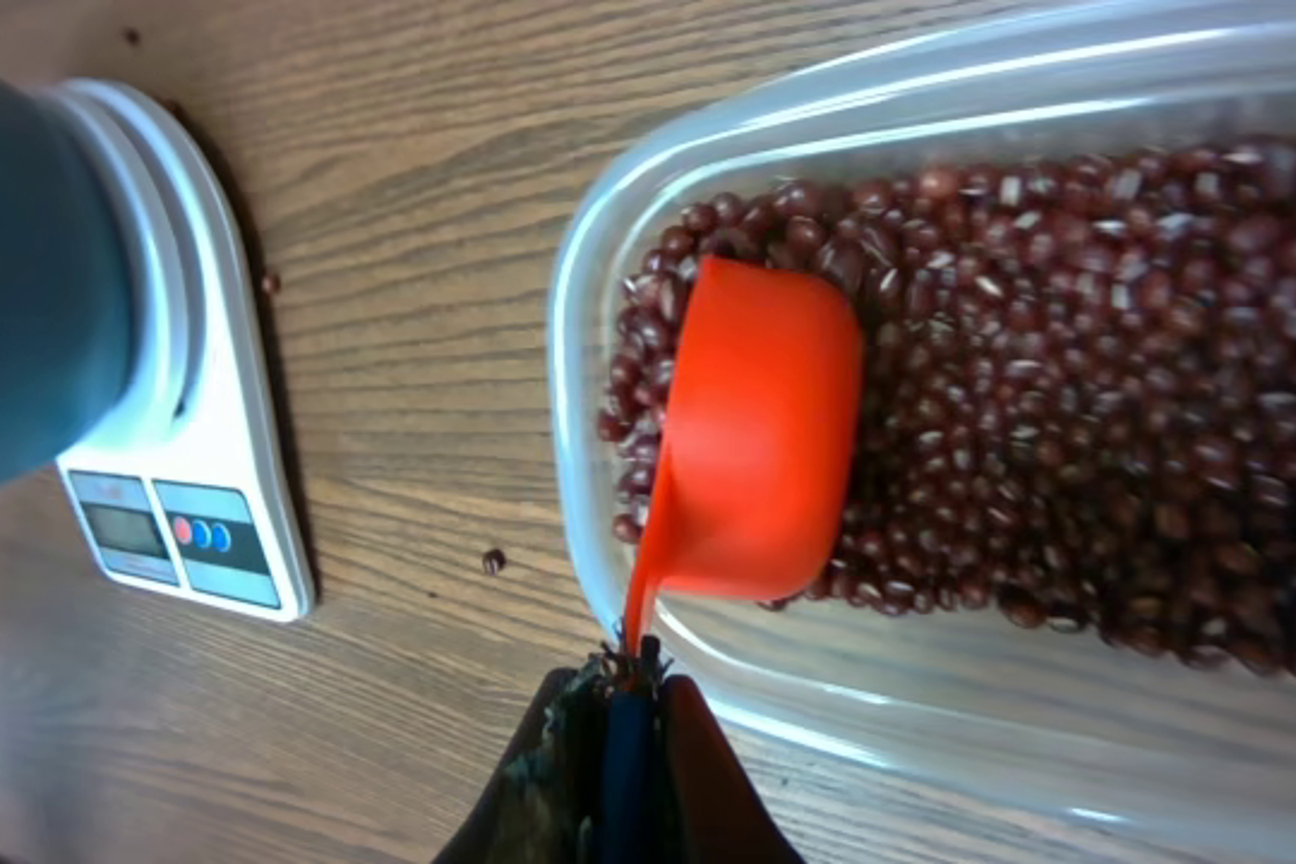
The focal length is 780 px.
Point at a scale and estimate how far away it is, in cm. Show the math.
Location: (174, 469)
Edges: (98, 83), (199, 601)
Size in the image = √((199 − 98)² + (601 − 83)²) = 528 px
Actual size ≈ 21.5 cm
Distance = focal length × actual size ÷ size in the image = 780 × 21.5 ÷ 528 = 31.8 cm
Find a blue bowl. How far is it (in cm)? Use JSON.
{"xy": [8, 296], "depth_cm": 22.9}
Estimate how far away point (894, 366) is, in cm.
15.6
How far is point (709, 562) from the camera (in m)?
0.126
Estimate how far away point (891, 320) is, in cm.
15.3
